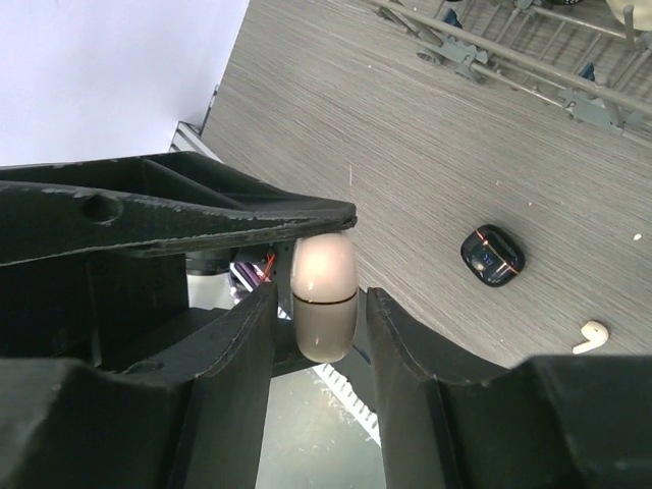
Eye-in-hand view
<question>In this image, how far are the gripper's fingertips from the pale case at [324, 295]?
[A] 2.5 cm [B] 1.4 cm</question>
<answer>[A] 2.5 cm</answer>
